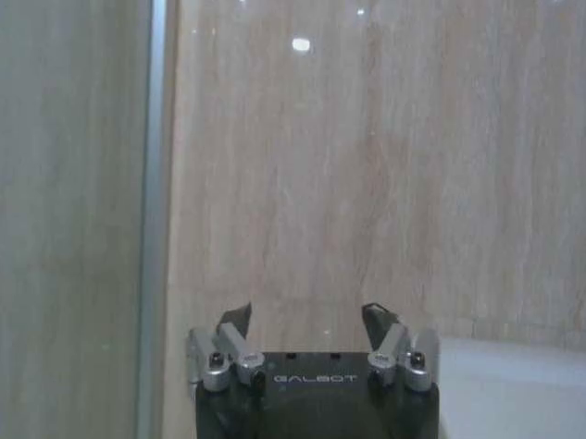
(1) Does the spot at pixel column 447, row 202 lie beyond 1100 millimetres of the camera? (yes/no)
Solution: No
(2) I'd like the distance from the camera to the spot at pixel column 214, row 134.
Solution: About 549 millimetres
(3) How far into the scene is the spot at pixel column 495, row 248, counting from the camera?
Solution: About 535 millimetres
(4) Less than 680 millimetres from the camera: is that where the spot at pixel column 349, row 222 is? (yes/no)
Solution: Yes
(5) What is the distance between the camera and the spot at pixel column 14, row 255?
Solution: About 511 millimetres
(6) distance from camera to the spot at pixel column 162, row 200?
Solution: About 534 millimetres
